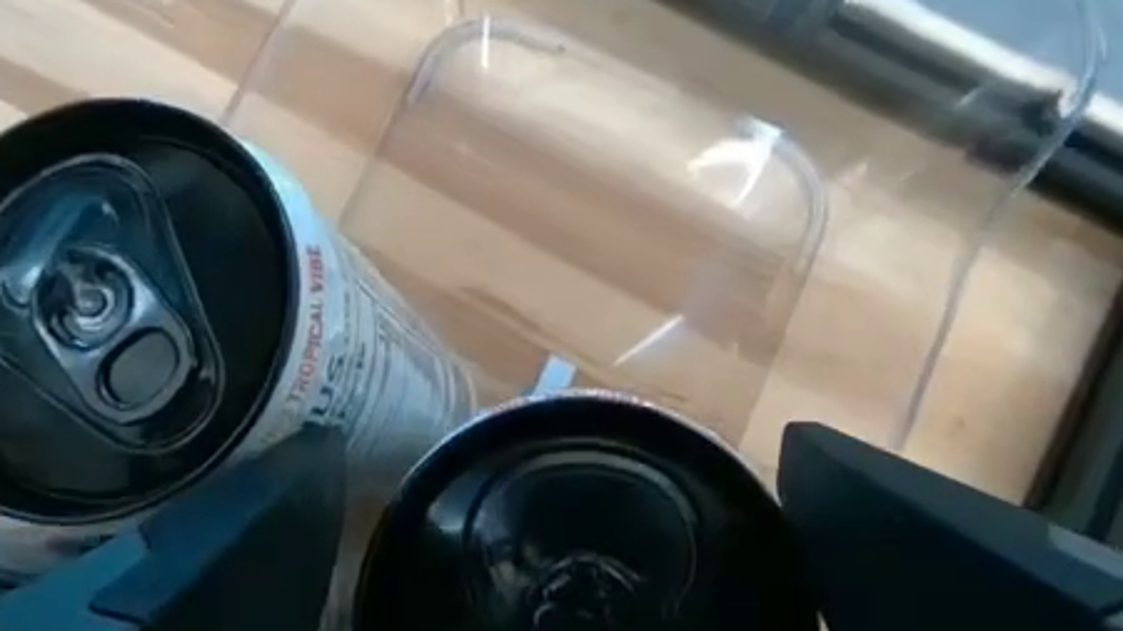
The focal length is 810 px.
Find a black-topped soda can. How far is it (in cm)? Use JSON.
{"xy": [587, 617], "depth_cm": 9.8}
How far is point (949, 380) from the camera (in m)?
0.26
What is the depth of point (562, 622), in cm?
9.9
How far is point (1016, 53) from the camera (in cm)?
27.5
